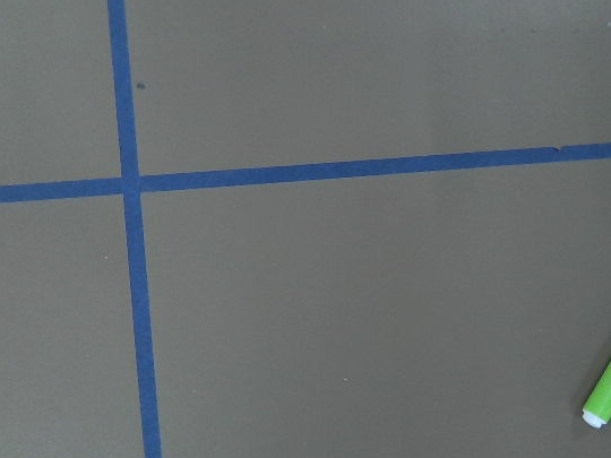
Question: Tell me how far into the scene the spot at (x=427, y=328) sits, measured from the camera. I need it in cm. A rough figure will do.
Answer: 33

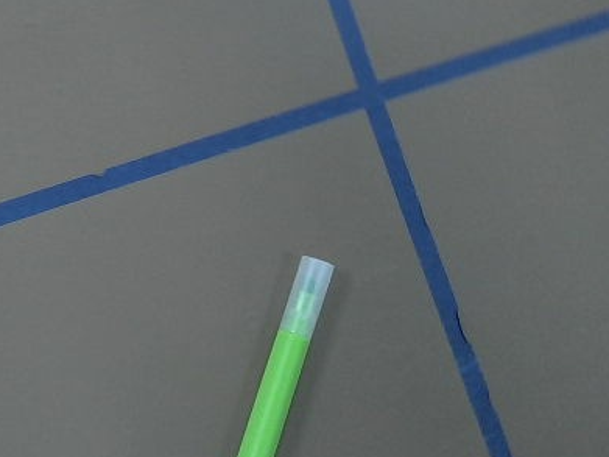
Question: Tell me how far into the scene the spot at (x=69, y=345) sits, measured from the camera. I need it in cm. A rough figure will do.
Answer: 32

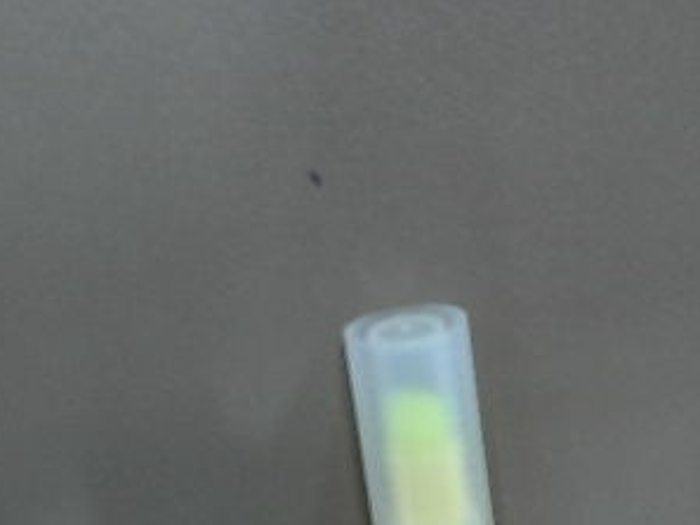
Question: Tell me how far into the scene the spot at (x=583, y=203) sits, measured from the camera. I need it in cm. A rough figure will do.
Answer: 14

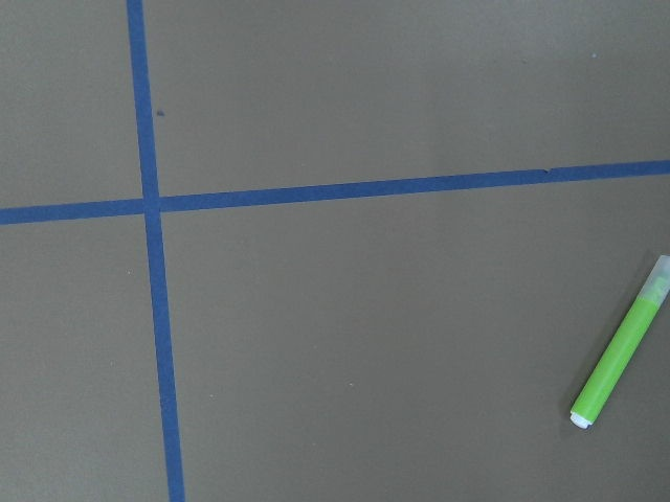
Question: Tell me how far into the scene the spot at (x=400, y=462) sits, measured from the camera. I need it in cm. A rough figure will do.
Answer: 33

